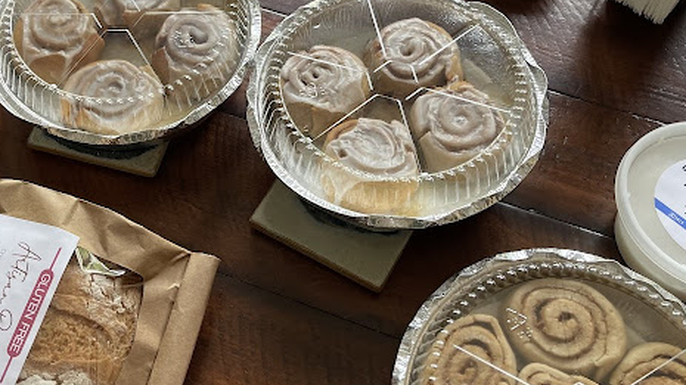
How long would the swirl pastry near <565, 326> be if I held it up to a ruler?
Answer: 8.3cm
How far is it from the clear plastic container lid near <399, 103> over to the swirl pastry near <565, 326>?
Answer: 20.7cm
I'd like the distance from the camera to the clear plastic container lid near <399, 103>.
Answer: 100.8cm
